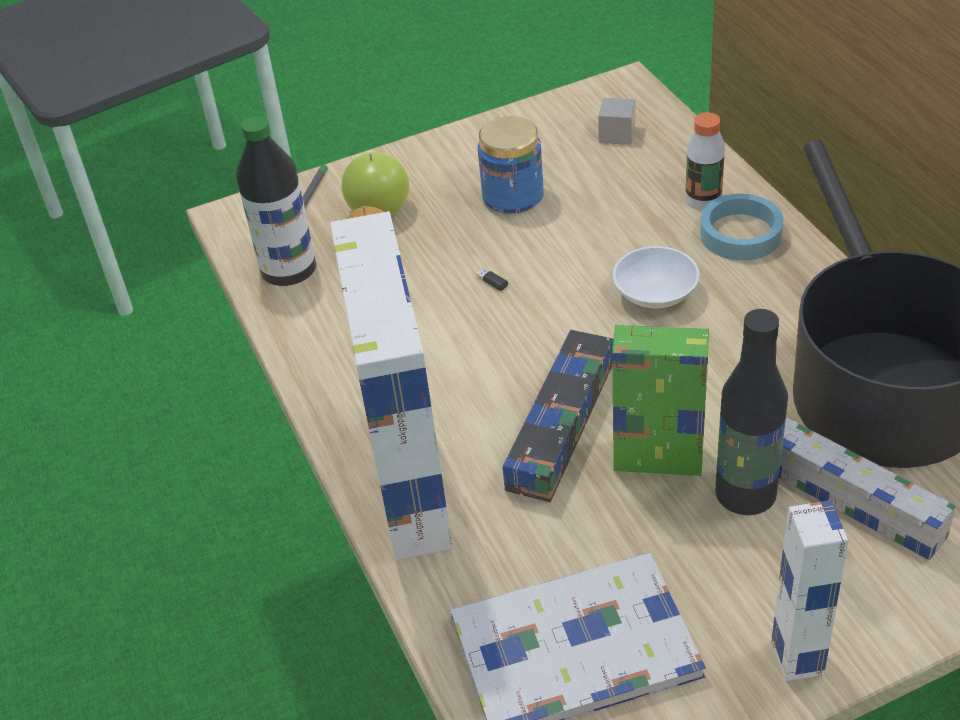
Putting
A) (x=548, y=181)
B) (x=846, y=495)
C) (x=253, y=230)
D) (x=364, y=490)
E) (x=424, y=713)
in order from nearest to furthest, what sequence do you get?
(x=846, y=495) → (x=364, y=490) → (x=253, y=230) → (x=548, y=181) → (x=424, y=713)

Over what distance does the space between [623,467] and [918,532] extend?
11.36 inches

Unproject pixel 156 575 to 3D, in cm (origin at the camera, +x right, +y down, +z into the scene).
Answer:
(-51.0, 34.0, 213.6)

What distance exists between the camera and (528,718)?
1159mm

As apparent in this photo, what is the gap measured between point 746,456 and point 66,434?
1.480 meters

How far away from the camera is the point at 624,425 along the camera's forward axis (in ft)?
4.329

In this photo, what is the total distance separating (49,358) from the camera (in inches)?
99.12

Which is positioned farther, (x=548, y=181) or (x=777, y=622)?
(x=548, y=181)

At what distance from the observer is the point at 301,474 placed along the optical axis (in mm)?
2263

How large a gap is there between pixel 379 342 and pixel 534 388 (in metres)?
0.354

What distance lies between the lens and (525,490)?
1348 millimetres

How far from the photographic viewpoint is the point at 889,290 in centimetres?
143.4

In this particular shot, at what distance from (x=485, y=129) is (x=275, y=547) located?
0.843 meters

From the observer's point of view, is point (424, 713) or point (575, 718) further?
point (424, 713)

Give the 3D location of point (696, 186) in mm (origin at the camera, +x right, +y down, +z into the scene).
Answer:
(261, -209, 1633)

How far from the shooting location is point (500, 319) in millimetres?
1544

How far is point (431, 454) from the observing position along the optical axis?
3.991 feet
